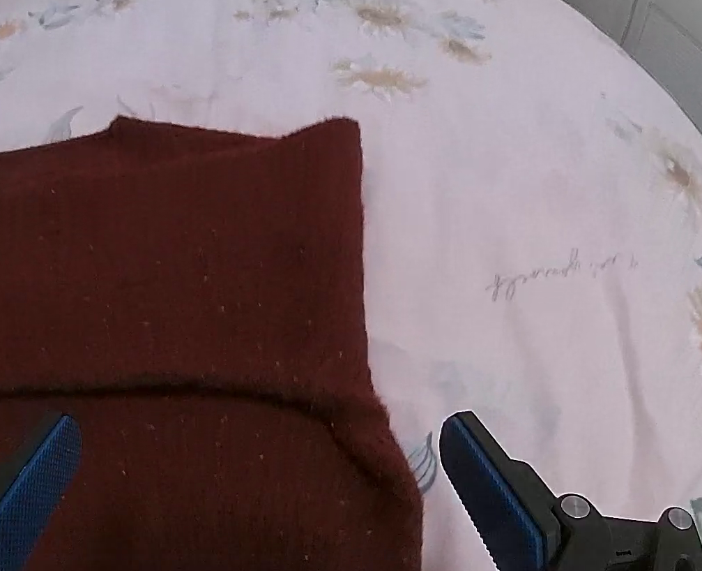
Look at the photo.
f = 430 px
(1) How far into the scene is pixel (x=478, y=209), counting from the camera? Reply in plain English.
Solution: About 27 centimeters.
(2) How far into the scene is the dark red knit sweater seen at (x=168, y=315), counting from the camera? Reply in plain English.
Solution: About 20 centimeters.
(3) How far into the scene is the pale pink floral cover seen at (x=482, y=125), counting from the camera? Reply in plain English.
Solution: About 32 centimeters.
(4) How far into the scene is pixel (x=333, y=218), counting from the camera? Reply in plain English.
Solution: About 23 centimeters.
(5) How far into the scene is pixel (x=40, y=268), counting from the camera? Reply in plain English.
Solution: About 21 centimeters.
